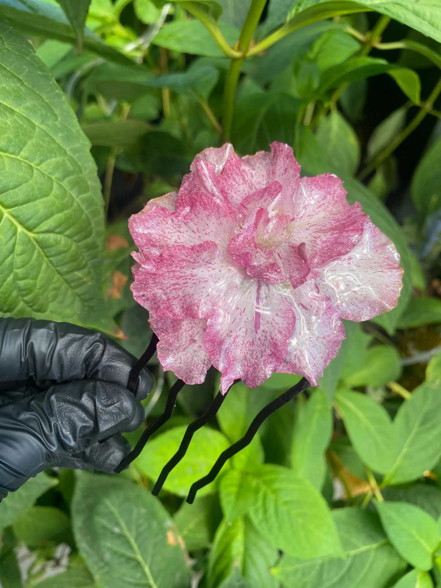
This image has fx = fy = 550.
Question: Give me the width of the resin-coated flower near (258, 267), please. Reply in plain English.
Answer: Approximately 7.2cm.

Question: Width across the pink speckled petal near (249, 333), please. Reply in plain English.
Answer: 2.2cm, roughly.

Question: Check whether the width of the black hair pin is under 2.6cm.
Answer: no

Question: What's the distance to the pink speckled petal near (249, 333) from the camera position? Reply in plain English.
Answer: 14.8cm, roughly.

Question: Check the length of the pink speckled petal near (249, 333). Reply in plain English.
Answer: Probably 3.2cm.

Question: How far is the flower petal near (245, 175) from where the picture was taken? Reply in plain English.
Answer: It's roughly 15.4cm from the lens.

